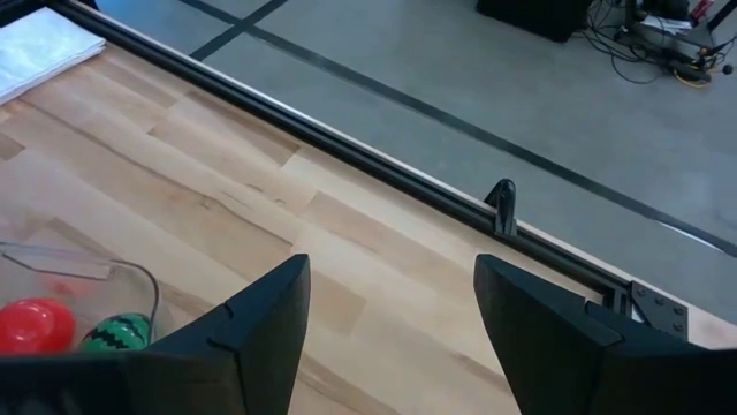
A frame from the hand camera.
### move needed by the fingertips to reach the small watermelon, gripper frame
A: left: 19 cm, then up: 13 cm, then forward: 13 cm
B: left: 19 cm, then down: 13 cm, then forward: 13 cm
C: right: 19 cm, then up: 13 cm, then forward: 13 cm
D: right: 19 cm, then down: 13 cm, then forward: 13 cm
B

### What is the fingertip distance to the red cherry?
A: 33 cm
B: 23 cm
A

